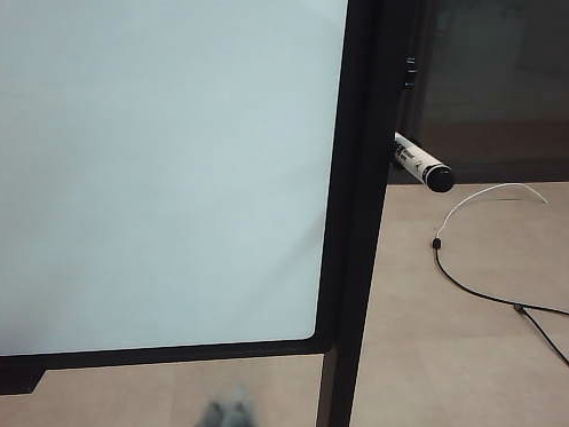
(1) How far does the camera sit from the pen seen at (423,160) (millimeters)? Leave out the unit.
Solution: 308
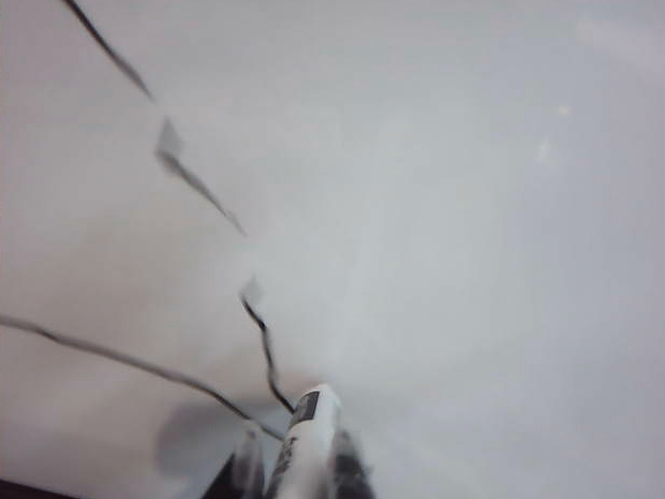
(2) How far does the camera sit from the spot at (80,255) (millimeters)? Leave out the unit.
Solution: 192
